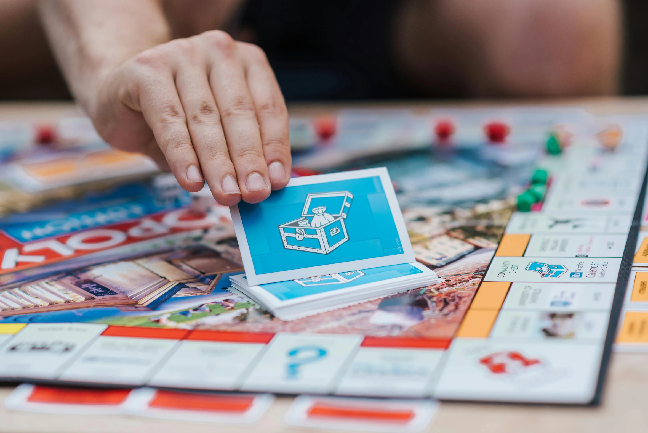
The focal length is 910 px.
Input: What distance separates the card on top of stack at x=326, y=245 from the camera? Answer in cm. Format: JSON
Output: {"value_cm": 47}
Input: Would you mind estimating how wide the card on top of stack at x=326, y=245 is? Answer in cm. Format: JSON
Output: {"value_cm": 9}
